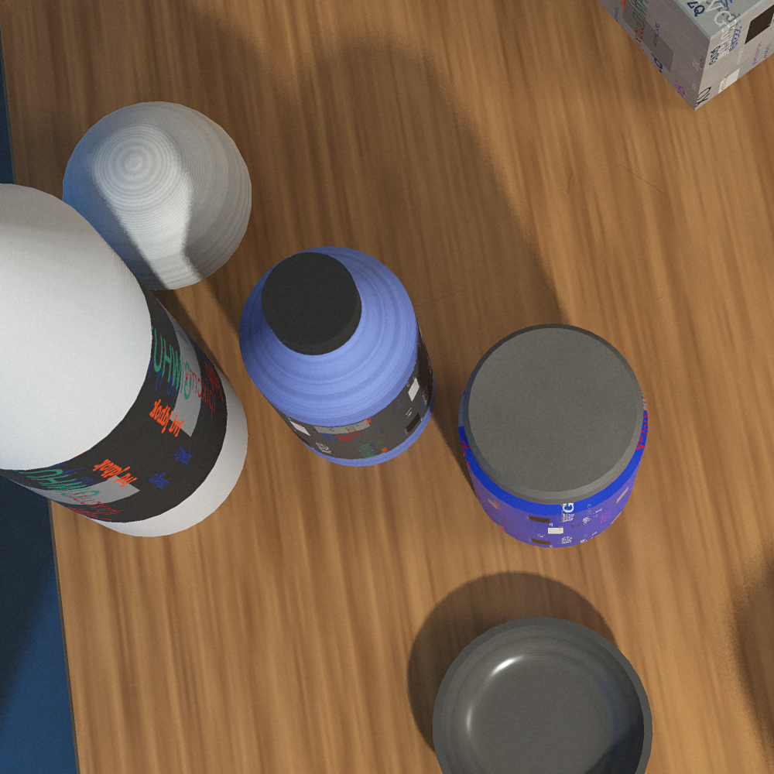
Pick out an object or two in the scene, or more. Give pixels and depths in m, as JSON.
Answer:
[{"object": "jar", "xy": [553, 433], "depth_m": 0.485}, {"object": "bowl", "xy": [542, 704], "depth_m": 0.570}]

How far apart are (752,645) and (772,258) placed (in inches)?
5.87

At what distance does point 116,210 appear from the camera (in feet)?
1.85

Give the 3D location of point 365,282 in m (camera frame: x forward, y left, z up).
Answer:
(0.505, 0.007, 0.034)

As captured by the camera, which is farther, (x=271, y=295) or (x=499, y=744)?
(x=499, y=744)

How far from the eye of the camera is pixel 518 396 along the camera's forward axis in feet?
1.60

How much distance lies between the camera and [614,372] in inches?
19.19

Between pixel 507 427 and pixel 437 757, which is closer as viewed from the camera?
pixel 507 427

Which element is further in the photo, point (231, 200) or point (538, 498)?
point (231, 200)

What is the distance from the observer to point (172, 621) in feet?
1.95

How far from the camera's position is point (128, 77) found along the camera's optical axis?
2.128 feet

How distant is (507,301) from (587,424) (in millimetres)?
134

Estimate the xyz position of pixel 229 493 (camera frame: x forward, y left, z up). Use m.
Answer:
(0.604, 0.061, -0.041)

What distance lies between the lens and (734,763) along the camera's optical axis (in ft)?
1.84

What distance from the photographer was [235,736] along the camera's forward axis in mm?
583

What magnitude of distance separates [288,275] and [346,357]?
0.03 m

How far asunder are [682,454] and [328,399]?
6.13 inches

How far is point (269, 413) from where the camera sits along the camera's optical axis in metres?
0.61
